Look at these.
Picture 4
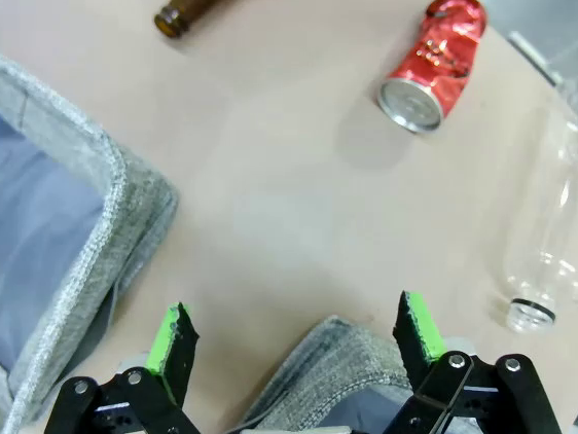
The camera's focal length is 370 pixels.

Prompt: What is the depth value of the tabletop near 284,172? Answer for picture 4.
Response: 19.5cm

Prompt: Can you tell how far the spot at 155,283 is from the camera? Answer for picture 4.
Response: 18.7cm

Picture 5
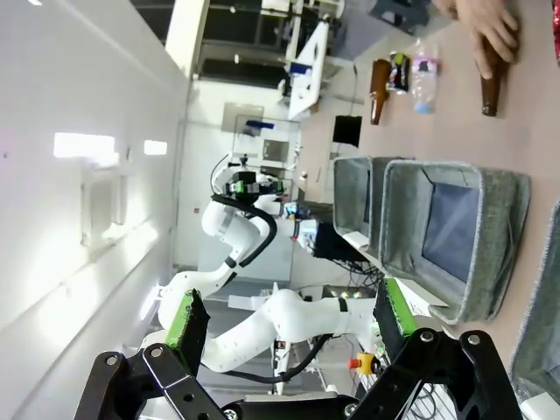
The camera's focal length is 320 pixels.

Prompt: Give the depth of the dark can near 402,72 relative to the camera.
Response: 66.4cm

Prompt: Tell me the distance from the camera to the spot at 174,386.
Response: 7.8cm

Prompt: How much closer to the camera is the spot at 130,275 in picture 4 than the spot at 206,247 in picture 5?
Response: 542.2cm

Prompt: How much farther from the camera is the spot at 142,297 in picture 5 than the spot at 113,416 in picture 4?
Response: 399.5cm

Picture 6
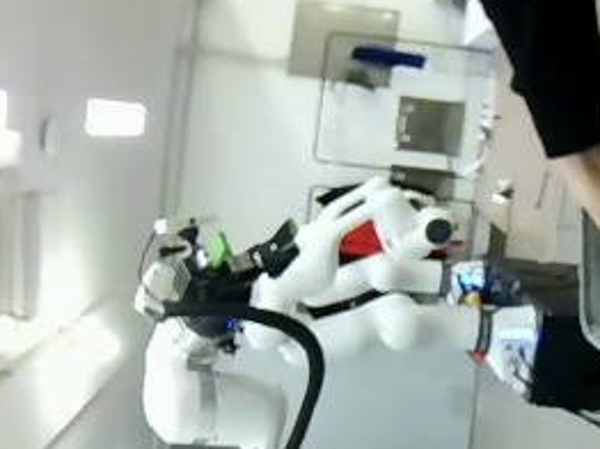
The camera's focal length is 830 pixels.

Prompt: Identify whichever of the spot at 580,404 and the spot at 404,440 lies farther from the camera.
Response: The spot at 404,440

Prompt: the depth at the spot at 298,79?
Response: 531.4cm

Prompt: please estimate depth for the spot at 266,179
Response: 539.5cm

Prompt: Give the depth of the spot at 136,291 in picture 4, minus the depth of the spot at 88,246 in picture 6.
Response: -396.3cm

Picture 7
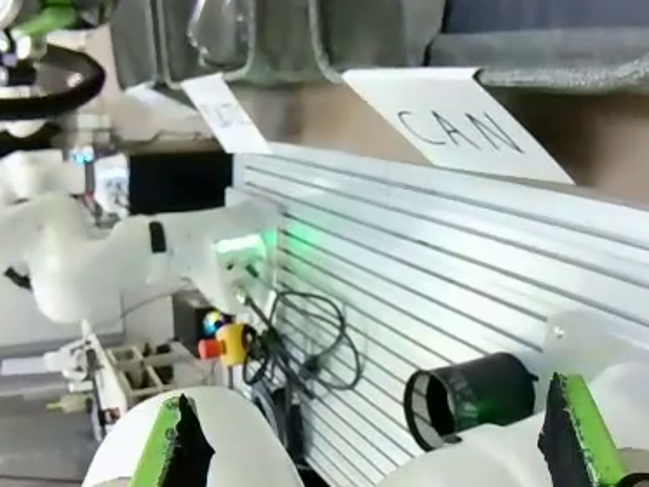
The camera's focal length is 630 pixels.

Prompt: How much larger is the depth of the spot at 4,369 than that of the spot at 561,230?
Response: 448.5cm

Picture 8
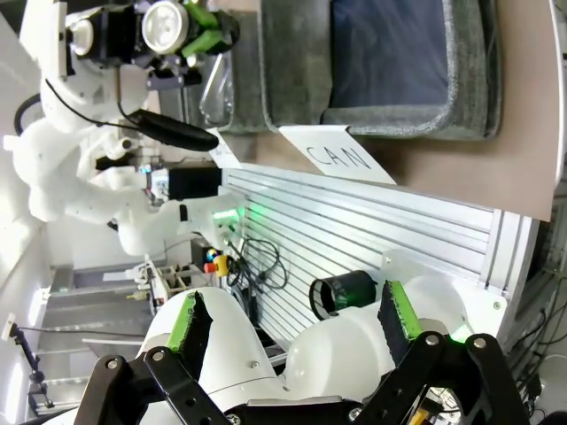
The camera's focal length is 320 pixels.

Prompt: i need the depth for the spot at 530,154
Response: 20.6cm

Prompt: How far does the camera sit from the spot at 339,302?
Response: 48.3cm

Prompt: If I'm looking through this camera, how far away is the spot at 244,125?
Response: 52.2cm

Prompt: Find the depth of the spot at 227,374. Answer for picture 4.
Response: 17.9cm

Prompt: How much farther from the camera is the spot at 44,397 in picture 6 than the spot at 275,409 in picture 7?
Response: 263.3cm

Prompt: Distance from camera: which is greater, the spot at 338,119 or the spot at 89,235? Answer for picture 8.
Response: The spot at 89,235

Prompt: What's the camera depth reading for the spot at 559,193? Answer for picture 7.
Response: 44.5cm

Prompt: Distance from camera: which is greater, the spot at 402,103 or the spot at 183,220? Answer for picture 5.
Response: The spot at 183,220

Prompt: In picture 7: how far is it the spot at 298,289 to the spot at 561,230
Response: 54.5cm

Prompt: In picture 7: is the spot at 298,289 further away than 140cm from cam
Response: No

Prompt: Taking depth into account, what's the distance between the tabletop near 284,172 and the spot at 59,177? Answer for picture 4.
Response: 13.3cm

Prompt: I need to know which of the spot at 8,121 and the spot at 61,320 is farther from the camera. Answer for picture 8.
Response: The spot at 61,320

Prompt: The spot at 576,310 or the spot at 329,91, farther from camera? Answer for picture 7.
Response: The spot at 329,91

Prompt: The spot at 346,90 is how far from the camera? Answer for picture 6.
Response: 525.8cm

